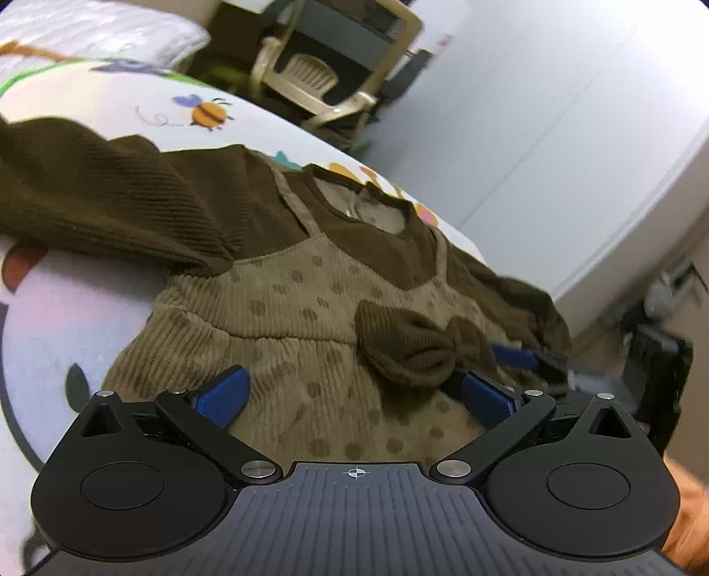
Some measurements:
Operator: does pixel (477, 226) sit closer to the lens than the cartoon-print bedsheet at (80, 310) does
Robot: No
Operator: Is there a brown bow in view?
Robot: Yes
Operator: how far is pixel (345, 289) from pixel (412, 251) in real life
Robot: 11.6 cm
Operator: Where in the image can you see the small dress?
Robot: (284, 310)
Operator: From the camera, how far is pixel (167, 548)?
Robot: 3.5 cm
